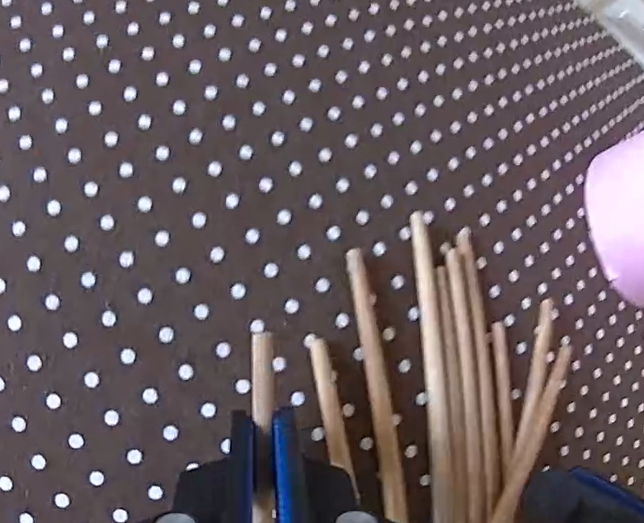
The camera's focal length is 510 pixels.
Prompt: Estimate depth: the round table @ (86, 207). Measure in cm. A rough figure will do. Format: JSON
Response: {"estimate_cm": 13}

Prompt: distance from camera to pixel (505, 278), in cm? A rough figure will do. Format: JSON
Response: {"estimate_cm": 18}

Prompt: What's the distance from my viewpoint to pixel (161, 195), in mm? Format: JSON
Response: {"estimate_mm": 140}

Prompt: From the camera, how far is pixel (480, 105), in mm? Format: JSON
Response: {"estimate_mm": 198}

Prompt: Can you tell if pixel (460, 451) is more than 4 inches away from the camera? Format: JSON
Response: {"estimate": true}

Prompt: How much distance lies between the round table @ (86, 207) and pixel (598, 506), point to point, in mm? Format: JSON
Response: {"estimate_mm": 170}

